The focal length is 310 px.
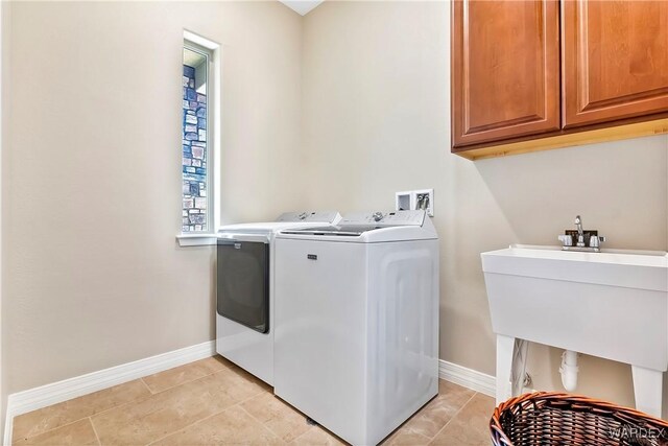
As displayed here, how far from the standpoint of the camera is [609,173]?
135 cm

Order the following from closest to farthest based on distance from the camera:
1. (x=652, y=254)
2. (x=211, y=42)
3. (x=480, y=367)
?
1. (x=652, y=254)
2. (x=480, y=367)
3. (x=211, y=42)

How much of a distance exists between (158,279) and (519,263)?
6.54 ft

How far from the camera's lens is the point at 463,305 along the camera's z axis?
5.84 ft

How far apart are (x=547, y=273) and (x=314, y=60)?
8.03ft

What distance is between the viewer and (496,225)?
65.1 inches

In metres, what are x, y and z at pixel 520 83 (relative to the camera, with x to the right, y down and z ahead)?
(0.79, -0.59, 1.31)

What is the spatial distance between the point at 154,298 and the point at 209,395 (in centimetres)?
70

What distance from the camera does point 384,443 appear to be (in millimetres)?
1312

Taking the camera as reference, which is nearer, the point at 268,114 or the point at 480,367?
the point at 480,367

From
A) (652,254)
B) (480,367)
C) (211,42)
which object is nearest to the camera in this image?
(652,254)

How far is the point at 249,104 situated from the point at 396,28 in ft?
3.95

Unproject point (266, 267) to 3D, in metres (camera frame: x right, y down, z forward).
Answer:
(-0.37, 0.25, 1.71)

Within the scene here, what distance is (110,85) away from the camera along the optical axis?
5.82 feet

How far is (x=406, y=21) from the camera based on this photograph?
2018mm

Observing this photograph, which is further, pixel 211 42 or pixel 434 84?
pixel 211 42

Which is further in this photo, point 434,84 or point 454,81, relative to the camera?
point 434,84

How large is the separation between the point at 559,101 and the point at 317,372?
152cm

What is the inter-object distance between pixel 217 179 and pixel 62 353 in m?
1.32

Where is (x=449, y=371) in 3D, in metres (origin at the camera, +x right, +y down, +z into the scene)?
(0.68, 0.88, 1.83)

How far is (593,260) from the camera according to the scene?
1.06m

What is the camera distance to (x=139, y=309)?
1.88 meters

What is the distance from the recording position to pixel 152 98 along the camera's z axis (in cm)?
194
